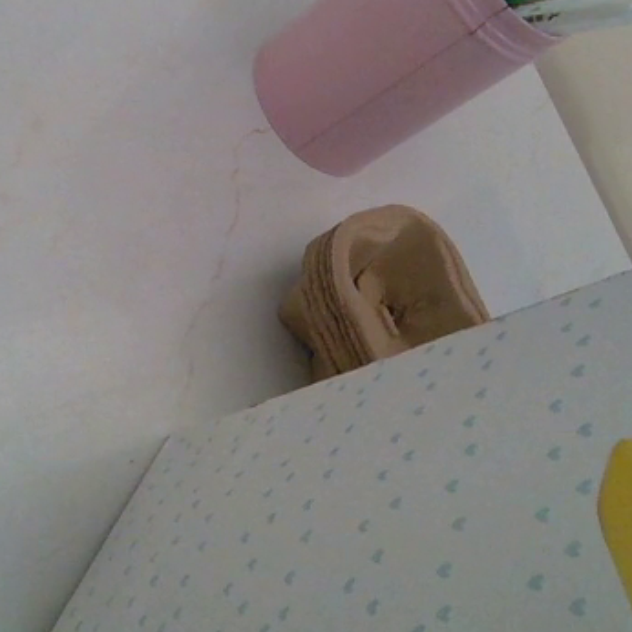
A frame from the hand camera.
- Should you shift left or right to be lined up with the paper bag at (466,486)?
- Horizontally, the paper bag at (466,486) is offset from the gripper to the right.
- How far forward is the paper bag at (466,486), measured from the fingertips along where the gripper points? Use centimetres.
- The axial distance from the jaws to the paper bag at (466,486) is 4.6cm.
